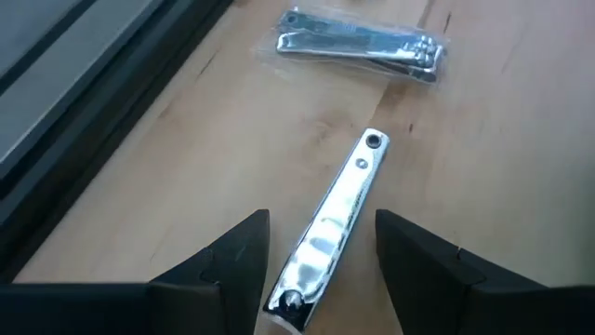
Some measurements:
Should the gripper go up or down in the onboard camera view so it's aimed squarely at the black frame rail at column 103, row 85?
up
do i go right to grab the black frame rail at column 103, row 85?
no
How far away is the bare silvery nail clipper at column 337, row 216 from the hand's fingertips?
0.4 centimetres
What distance along the pointing axis separates the jaws from the black frame rail at column 103, row 85?
3.0 centimetres
